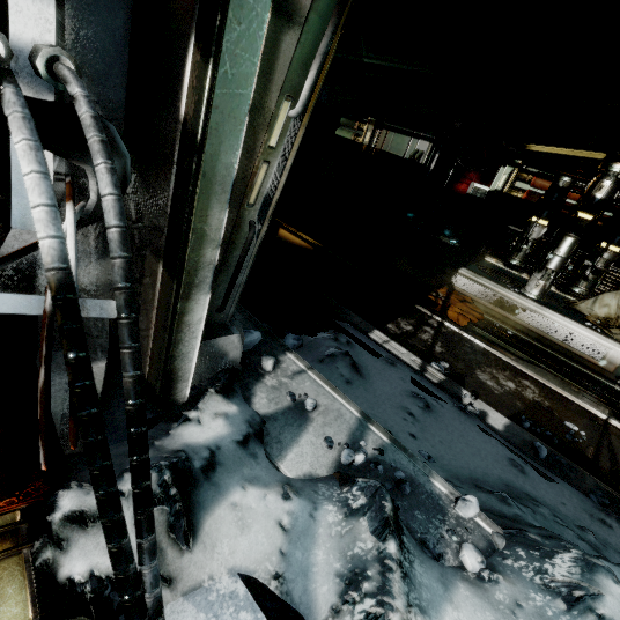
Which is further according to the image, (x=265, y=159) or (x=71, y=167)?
(x=71, y=167)

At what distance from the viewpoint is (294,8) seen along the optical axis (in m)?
1.20

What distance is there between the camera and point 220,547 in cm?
129

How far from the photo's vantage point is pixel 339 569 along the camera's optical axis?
1.30 meters

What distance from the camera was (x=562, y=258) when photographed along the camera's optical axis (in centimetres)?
634

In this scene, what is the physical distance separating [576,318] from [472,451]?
4655mm

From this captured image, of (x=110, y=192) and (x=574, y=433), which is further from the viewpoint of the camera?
(x=574, y=433)

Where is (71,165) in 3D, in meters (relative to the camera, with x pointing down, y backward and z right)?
(-0.60, -1.54, -1.01)

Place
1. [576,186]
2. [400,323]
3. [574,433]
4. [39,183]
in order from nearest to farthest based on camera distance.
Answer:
[39,183] → [574,433] → [400,323] → [576,186]

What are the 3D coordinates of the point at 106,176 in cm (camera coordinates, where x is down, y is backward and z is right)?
(-29, -81, -45)

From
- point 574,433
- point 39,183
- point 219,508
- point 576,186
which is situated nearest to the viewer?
point 39,183

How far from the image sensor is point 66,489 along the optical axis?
1.09 metres

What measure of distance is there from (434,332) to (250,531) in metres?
4.15

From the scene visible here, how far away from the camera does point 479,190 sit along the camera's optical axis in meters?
9.66

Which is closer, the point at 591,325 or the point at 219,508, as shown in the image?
the point at 219,508

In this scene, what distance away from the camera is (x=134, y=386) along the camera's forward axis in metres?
0.83

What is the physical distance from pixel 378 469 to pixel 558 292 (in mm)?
7538

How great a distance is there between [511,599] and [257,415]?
51.3 inches

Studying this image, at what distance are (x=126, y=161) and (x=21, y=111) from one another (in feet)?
1.72

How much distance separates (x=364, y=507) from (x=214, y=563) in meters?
0.60

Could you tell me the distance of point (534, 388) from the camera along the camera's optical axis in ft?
14.7

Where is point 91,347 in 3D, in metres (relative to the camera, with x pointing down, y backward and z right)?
(0.20, -1.83, -1.11)

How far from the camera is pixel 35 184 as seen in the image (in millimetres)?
700
